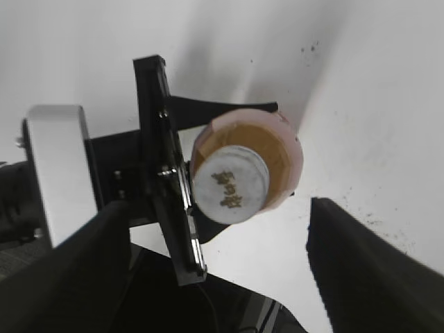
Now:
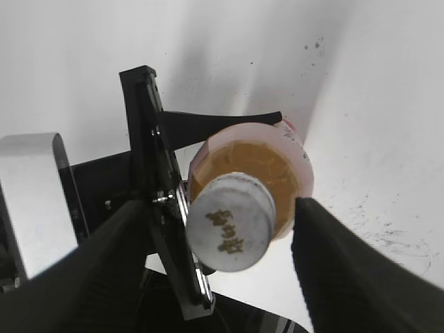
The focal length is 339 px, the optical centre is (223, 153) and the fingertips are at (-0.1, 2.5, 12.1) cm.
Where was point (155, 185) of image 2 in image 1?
[159, 161]
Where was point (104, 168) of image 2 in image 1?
[116, 142]
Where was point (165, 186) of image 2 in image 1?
[169, 162]
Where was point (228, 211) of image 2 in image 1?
[231, 173]
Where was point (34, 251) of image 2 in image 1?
[58, 204]
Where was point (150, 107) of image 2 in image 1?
[159, 92]
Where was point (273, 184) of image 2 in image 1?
[268, 159]
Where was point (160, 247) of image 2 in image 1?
[161, 216]
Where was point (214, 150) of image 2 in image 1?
[218, 128]
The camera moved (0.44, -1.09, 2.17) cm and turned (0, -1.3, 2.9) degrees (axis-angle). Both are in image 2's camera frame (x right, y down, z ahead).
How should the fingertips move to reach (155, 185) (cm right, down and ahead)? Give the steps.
Match in image 1: (159, 161)
Lens distortion: small
Corrected for the turn = (159, 161) rotated by (0, 1.3, -2.9) degrees = (167, 164)
Shift in y = 164 - 185 = -21 px
Pixels from centre = 164 - 153 = 11 px
Depth = (focal length * move down - pixels from centre * move ahead) / shift = (339 * (-1.09) - 11 * 2.17) / (-21) = (-369.51 - 23.87) / (-21) = -393.38 / (-21) = 18.7 cm
Right of the camera = (x - centre x) * depth / focal length = (155 - 223) * 18.7 / 339 = -3.8 cm
Down from the camera = (y - centre y) * depth / focal length = (185 - 153) * 18.7 / 339 = 1.8 cm
From the fingertips = (right, down, depth) - fingertips = (-3.8, 1.8, 18.7) - (-0.1, 2.5, 12.1) = (-3.7, -0.7, 6.6) cm
Between the fingers? no
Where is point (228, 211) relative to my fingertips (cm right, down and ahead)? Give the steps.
Match in image 1: (231, 173)
Lens distortion: small
Corrected for the turn = (231, 173) rotated by (0, 1.3, -2.9) degrees = (240, 172)
Shift in y = 172 - 211 = -39 px
Pixels from centre = 172 - 153 = 19 px
Depth = (focal length * move down - pixels from centre * move ahead) / shift = (339 * (-1.09) - 19 * 2.17) / (-39) = (-369.51 - 41.23) / (-39) = -410.74 / (-39) = 10.5 cm
Right of the camera = (x - centre x) * depth / focal length = (228 - 223) * 10.5 / 339 = 0.2 cm
Down from the camera = (y - centre y) * depth / focal length = (211 - 153) * 10.5 / 339 = 1.8 cm
From the fingertips = (right, down, depth) - fingertips = (0.2, 1.8, 10.5) - (-0.1, 2.5, 12.1) = (0.3, -0.7, -1.6) cm
Between the fingers? maybe
